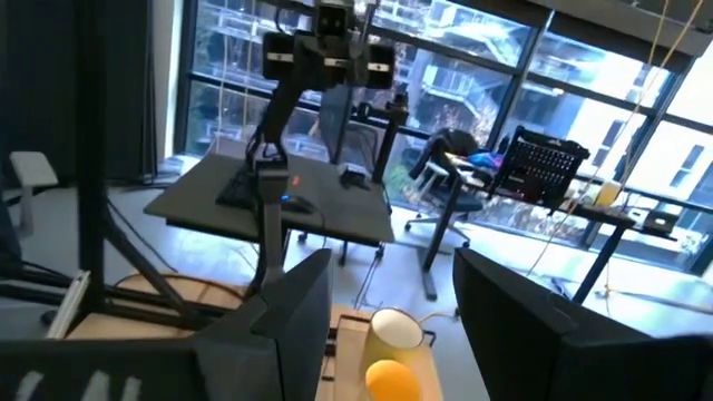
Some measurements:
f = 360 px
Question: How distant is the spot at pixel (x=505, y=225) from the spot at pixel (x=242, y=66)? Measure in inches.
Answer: The distance is about 131 in.

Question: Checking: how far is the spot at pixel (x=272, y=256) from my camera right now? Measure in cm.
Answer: Estimated at 78 cm.

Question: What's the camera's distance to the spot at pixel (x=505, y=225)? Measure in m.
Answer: 4.20 m from the camera.

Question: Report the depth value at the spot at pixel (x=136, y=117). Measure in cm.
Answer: Approximately 312 cm.

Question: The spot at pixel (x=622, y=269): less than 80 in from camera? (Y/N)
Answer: N

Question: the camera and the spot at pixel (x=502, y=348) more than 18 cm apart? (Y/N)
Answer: N

